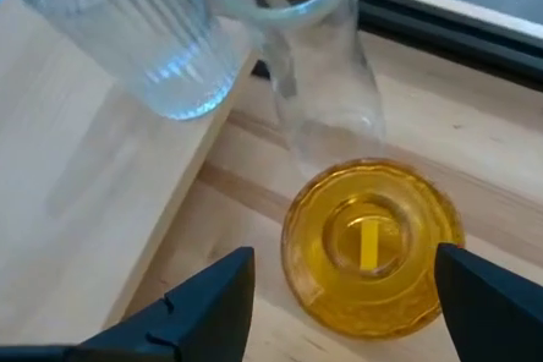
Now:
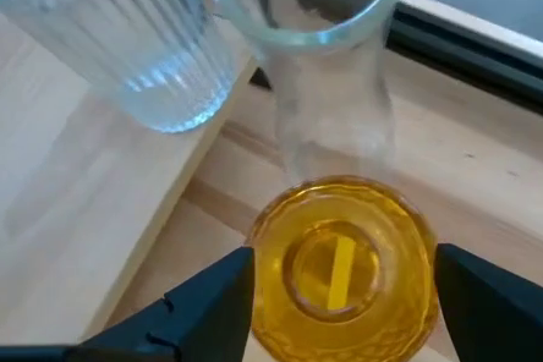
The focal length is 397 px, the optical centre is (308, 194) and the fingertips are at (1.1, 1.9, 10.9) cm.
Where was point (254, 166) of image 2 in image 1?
[261, 149]
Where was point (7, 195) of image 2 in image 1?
[45, 185]
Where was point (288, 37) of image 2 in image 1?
[274, 12]
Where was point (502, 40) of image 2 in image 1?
[478, 18]
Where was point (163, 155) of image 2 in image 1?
[178, 141]
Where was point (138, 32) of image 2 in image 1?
[155, 29]
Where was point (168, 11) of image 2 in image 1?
[178, 10]
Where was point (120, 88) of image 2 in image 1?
[140, 80]
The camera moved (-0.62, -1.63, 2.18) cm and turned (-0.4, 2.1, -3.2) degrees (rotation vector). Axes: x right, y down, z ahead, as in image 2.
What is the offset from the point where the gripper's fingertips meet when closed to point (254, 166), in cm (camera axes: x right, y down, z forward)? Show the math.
In image 1: (261, 149)
Lens distortion: small
With the camera's turn undone = (261, 149) rotated by (0.4, -2.1, 3.2) degrees = (249, 143)
Parallax in y = 143 − 166 = -23 px
Pixels from centre = 143 − 194 = -51 px
Depth = (focal length × move down − pixels from centre × move ahead) ÷ parallax = (397 × (-1.63) − (-51) × 2.18) ÷ (-23) = (-647.11 − (-111.18)) ÷ (-23) = -535.93 ÷ (-23) = 23.3 cm
Right of the camera = (x − centre x) × depth ÷ focal length = (254 − 308) × 23.3 ÷ 397 = -3.2 cm
Down from the camera = (y − centre y) × depth ÷ focal length = (166 − 194) × 23.3 ÷ 397 = -1.6 cm
From the fingertips = (right, down, depth) − fingertips = (-3.2, -1.6, 23.3) − (1.1, 1.9, 10.9) = (-4.3, -3.5, 12.4) cm
Between the fingers? no
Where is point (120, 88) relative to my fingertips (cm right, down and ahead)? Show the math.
In image 1: (140, 80)
Lens distortion: small
With the camera's turn undone = (140, 80) rotated by (0.4, -2.1, 3.2) degrees = (129, 65)
Parallax in y = 65 − 88 = -23 px
Pixels from centre = 65 − 194 = -129 px
Depth = (focal length × move down − pixels from centre × move ahead) ÷ parallax = (397 × (-1.63) − (-129) × 2.18) ÷ (-23) = (-647.11 − (-281.22)) ÷ (-23) = -365.89 ÷ (-23) = 15.9 cm
Right of the camera = (x − centre x) × depth ÷ focal length = (120 − 308) × 15.9 ÷ 397 = -7.5 cm
Down from the camera = (y − centre y) × depth ÷ focal length = (88 − 194) × 15.9 ÷ 397 = -4.2 cm
From the fingertips = (right, down, depth) − fingertips = (-7.5, -4.2, 15.9) − (1.1, 1.9, 10.9) = (-8.6, -6.1, 5.0) cm
Between the fingers? no
